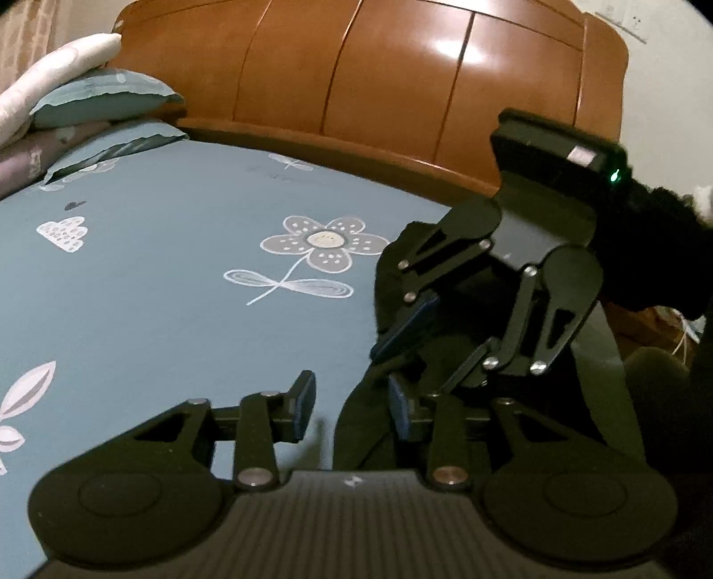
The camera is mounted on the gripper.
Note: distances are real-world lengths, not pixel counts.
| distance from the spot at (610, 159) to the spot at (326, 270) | 297 mm |
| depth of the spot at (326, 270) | 366 mm |
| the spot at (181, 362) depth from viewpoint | 219 mm |
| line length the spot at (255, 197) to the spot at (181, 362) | 349 mm |
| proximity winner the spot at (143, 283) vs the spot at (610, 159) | the spot at (610, 159) |
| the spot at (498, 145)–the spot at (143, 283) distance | 328 mm |
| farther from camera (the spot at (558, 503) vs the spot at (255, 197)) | the spot at (255, 197) |
